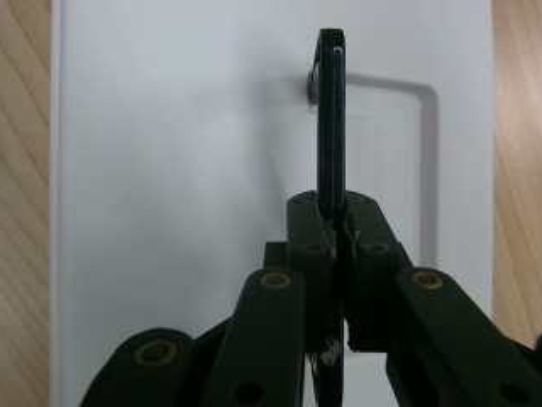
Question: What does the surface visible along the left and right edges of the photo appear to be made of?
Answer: It appears to be made of wood or a wood-effect laminate.

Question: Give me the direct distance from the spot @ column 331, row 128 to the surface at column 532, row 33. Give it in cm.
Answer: About 18.9 centimetres apart.

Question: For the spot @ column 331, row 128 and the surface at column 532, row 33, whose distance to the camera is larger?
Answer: The farther one is the surface at column 532, row 33.

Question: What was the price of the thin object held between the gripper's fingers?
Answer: The photo cannot show its price.

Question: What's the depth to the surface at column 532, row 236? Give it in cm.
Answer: Roughly 20.7 centimetres from the viewpoint.

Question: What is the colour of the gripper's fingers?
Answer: Black

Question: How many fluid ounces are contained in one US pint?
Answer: One US pint contains 16 US fluid ounces.

